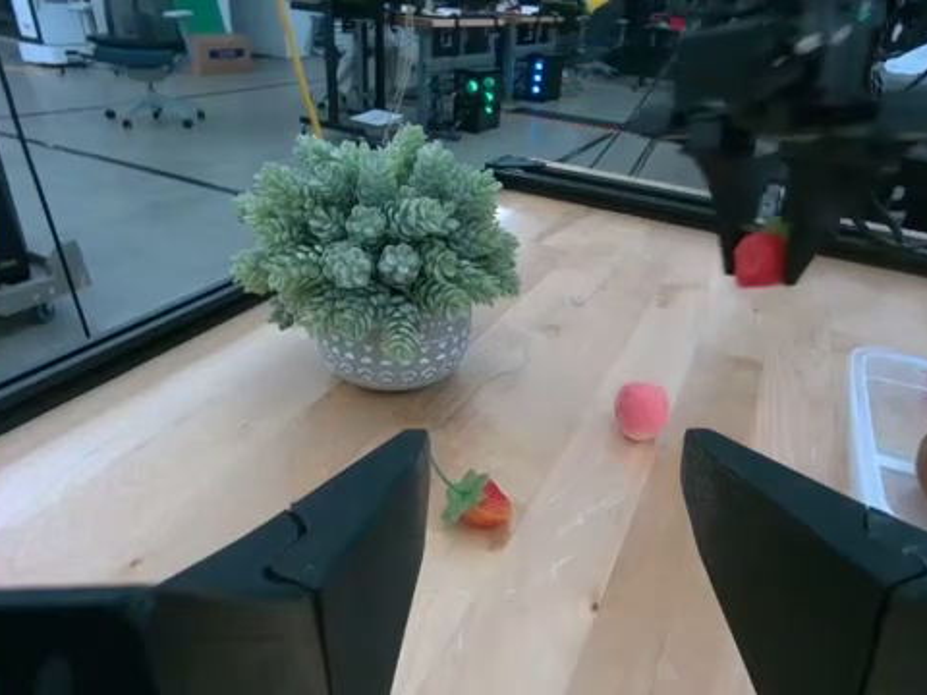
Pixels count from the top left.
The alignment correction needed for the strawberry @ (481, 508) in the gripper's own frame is 0.8 inches to the left and 4.1 inches down.
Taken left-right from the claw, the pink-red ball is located 2.5 inches to the right.
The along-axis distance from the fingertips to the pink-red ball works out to 8.5 inches.
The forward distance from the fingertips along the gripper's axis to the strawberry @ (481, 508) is 5.5 inches.
